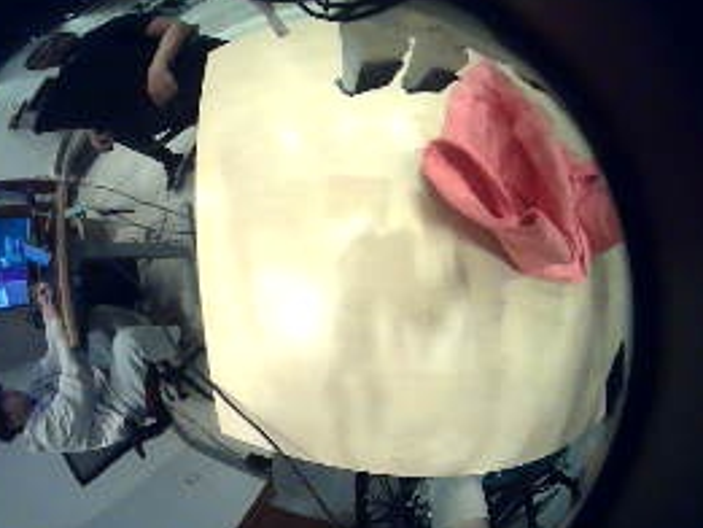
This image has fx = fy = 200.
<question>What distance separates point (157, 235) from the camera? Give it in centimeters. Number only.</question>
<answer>101.9</answer>
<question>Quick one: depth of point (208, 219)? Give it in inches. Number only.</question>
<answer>8.9</answer>
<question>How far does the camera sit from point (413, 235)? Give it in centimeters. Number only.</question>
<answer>21.3</answer>
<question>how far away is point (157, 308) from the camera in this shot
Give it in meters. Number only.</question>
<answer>1.024</answer>
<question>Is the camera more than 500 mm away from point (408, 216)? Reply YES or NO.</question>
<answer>NO</answer>
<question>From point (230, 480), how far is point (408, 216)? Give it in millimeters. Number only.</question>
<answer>1863</answer>
